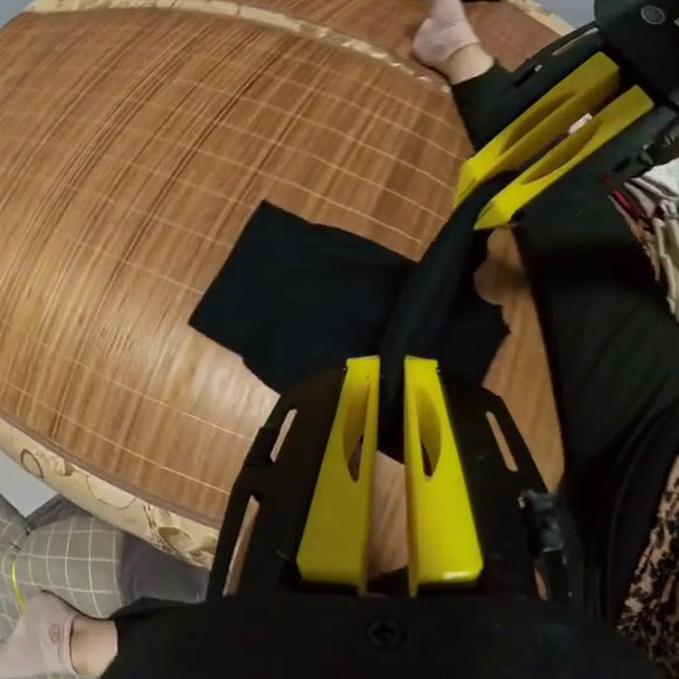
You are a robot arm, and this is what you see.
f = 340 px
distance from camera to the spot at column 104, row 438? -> 368mm
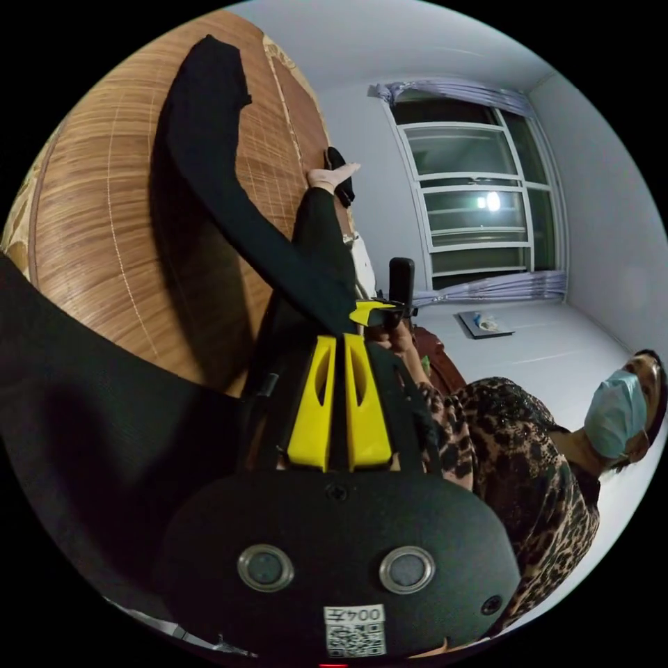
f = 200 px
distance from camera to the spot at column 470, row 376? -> 1337mm
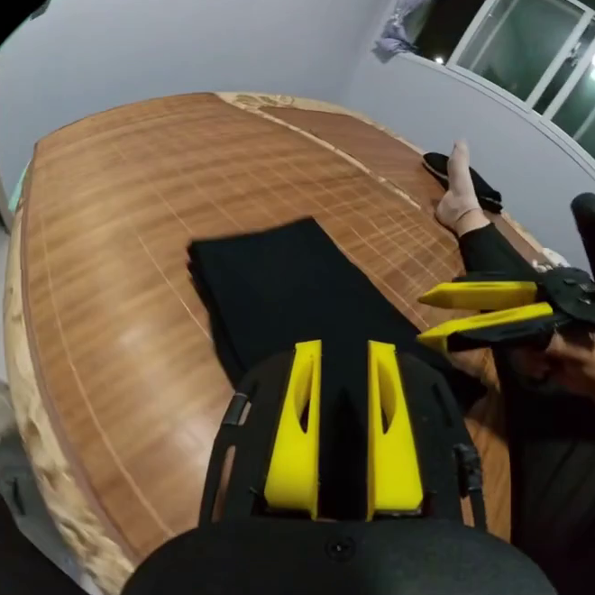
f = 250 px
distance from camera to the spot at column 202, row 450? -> 195mm
